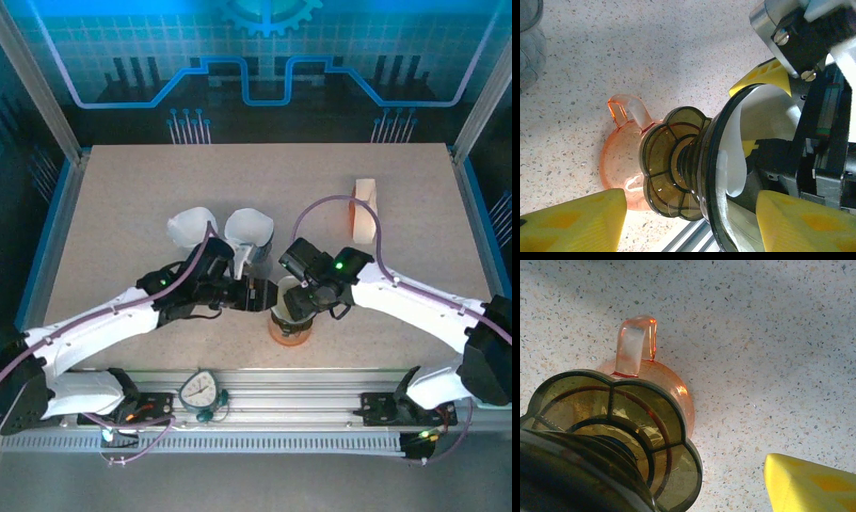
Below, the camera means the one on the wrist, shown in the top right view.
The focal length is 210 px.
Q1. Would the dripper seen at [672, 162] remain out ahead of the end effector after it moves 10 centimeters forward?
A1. No.

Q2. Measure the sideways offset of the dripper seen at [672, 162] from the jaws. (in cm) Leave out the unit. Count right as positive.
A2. -1.5

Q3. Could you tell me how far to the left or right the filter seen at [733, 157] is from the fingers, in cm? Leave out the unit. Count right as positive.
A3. +2.0

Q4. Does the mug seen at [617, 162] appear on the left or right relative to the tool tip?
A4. left

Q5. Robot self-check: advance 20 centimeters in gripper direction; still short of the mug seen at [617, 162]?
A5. No.

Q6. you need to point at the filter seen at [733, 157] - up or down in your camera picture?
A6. up

